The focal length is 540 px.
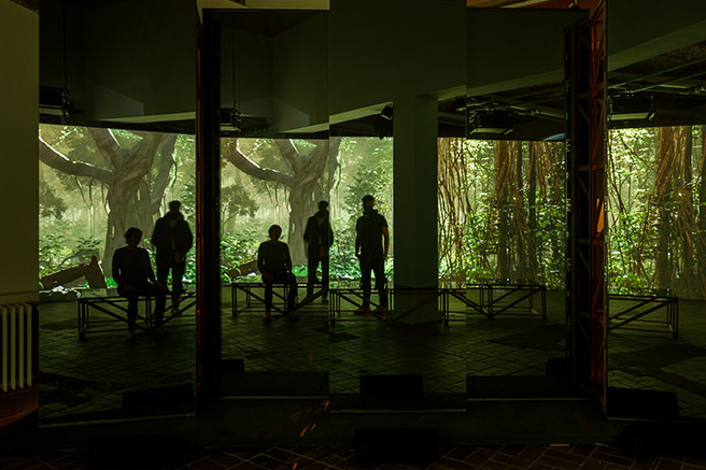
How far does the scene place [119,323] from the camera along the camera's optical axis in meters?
4.22

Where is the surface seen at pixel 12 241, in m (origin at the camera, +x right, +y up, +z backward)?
(-3.18, -0.06, -5.26)

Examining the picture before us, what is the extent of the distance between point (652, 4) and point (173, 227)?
4000 mm

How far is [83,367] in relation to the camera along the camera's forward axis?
4.12 metres

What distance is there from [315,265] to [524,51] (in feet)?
8.40

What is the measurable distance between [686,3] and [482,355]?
3.22m

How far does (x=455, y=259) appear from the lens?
179 inches

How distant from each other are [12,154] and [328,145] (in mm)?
3080

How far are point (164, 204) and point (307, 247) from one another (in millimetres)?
1165

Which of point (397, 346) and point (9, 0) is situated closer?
point (397, 346)

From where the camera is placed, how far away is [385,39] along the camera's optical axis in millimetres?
4246

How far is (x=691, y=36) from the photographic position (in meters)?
3.92

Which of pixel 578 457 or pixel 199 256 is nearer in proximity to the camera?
pixel 578 457

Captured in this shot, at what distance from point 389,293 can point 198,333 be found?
1.64 meters

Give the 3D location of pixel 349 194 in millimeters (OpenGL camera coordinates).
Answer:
(-26, 324, -4311)

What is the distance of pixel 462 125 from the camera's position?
14.6 ft

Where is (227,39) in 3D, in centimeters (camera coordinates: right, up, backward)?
(-103, 161, -452)

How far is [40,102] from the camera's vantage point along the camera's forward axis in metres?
4.03

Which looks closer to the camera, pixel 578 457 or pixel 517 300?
pixel 578 457

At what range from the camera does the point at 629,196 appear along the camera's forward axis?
408cm

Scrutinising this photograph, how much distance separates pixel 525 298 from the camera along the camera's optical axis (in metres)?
4.73
